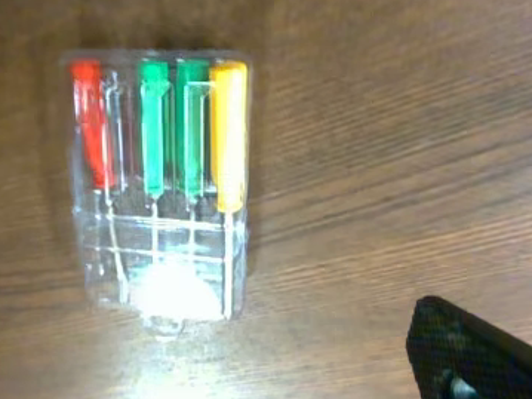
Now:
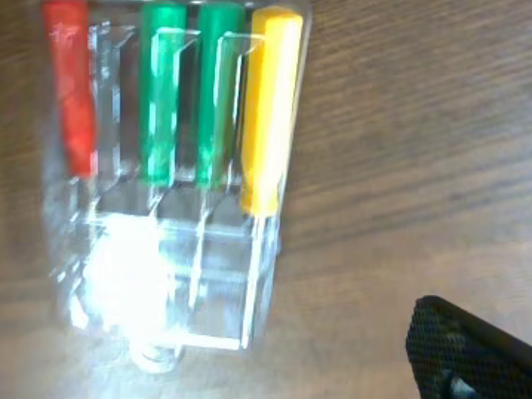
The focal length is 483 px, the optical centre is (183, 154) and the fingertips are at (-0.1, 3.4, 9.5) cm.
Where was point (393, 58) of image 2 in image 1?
[323, 93]
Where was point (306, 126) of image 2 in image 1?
[265, 146]
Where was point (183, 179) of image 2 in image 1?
[171, 188]
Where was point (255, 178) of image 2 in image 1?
[221, 185]
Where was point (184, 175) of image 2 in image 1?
[171, 185]
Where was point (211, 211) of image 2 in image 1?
[193, 211]
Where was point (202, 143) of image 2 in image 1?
[184, 161]
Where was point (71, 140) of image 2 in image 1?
[91, 162]
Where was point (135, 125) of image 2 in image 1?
[134, 150]
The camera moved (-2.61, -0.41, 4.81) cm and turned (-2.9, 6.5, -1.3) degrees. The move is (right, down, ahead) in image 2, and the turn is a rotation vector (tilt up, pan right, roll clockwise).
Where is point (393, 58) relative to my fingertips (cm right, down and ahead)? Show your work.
Match in image 1: (323, 93)
Lens distortion: small
Corrected for the turn = (323, 93) rotated by (2.9, -6.5, 1.3) degrees = (268, 72)
Shift in x = 268 - 393 = -125 px
Pixels from centre = 268 - 183 = 85 px
Depth = (focal length * move right - pixels from centre * move ahead) / shift = (483 * (-2.61) - 85 * 4.81) / (-125) = (-1260.63 - 408.85) / (-125) = -1669.48 / (-125) = 13.4 cm
Right of the camera = (x - centre x) * depth / focal length = (393 - 183) * 13.4 / 483 = 5.8 cm
Down from the camera = (y - centre y) * depth / focal length = (58 - 154) * 13.4 / 483 = -2.7 cm
From the fingertips = (right, down, depth) - fingertips = (5.8, -2.7, 13.4) - (-0.1, 3.4, 9.5) = (5.9, -6.1, 3.9) cm
Between the fingers? no
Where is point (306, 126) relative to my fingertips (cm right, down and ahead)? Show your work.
Match in image 1: (265, 146)
Lens distortion: small
Corrected for the turn = (265, 146) rotated by (2.9, -6.5, 1.3) degrees = (210, 123)
Shift in x = 210 - 306 = -96 px
Pixels from centre = 210 - 183 = 27 px
Depth = (focal length * move right - pixels from centre * move ahead) / shift = (483 * (-2.61) - 27 * 4.81) / (-96) = (-1260.63 - 129.87) / (-96) = -1390.5 / (-96) = 14.5 cm
Right of the camera = (x - centre x) * depth / focal length = (306 - 183) * 14.5 / 483 = 3.7 cm
Down from the camera = (y - centre y) * depth / focal length = (126 - 154) * 14.5 / 483 = -0.8 cm
From the fingertips = (right, down, depth) - fingertips = (3.7, -0.8, 14.5) - (-0.1, 3.4, 9.5) = (3.8, -4.2, 5.0) cm
Between the fingers? no
